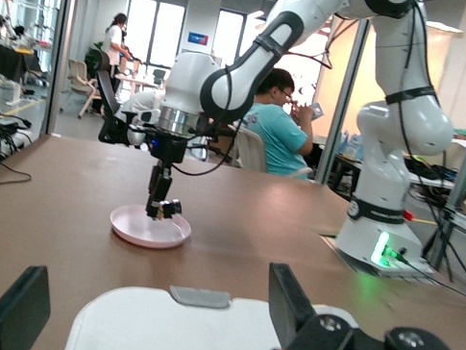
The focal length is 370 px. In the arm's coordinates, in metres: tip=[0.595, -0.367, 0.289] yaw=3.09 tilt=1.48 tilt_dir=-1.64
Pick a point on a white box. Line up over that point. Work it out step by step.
White box: at (191, 328)
Going straight down, the gripper lands: below the image
Gap right in the image ≈ 0.042 m
Gap up in the image ≈ 0.148 m
Image right, in the arm's axes = (cos(yaw), sin(yaw)) = (cos(3.09), sin(3.09)) = (-0.999, 0.052)
Image up, in the arm's axes = (-sin(yaw), cos(yaw)) = (-0.052, -0.999)
Move = gap right * image right + gap up * image up = 0.042 * (-0.999, 0.052) + 0.148 * (-0.052, -0.999) = (-0.050, -0.146) m
Goal = tip + move = (0.595, -0.367) + (-0.050, -0.146) = (0.545, -0.513) m
Length of the move = sqrt((-0.050)^2 + (-0.146)^2) = 0.154 m
Lined up before the move (within 0.02 m)? 0.154 >= 0.02, so no
